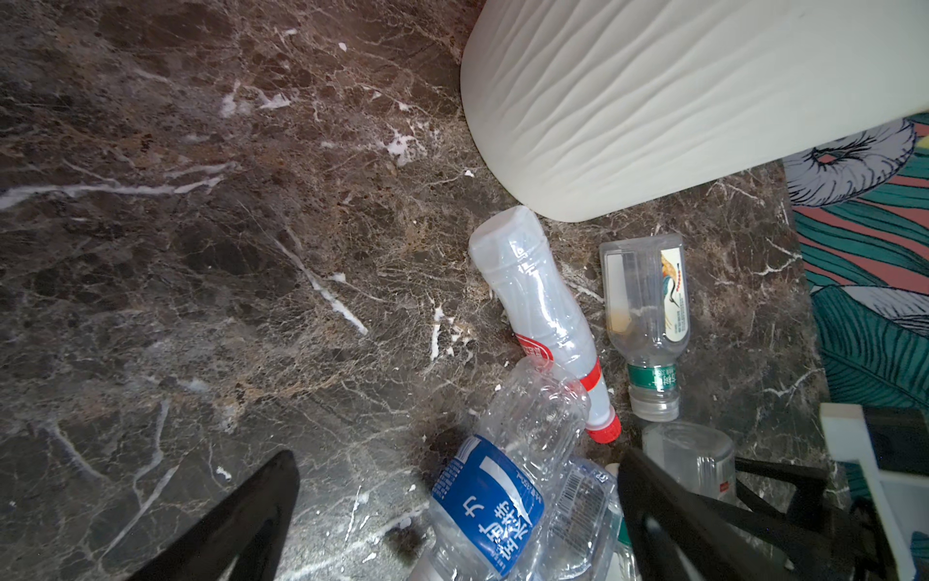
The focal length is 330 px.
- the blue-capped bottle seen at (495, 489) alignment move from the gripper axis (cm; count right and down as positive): (+2.3, +10.3)
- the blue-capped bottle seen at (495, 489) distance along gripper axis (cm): 5.9
